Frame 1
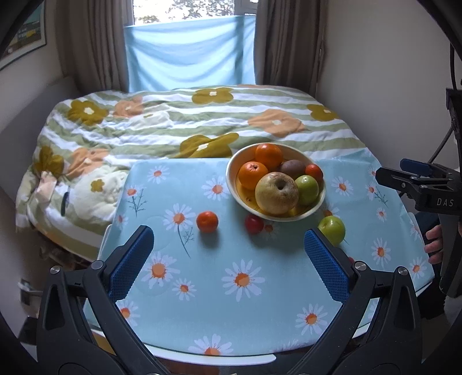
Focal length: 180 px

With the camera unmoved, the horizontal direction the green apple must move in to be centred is left.
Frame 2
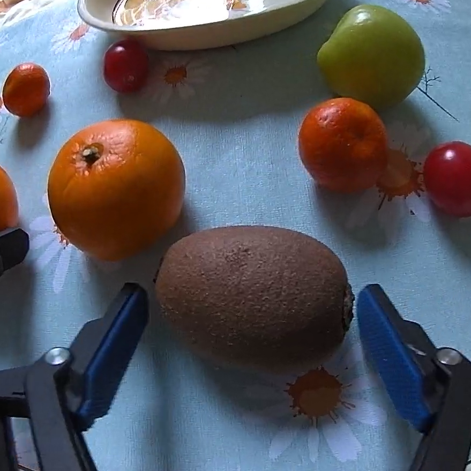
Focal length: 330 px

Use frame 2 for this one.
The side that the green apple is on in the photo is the right.
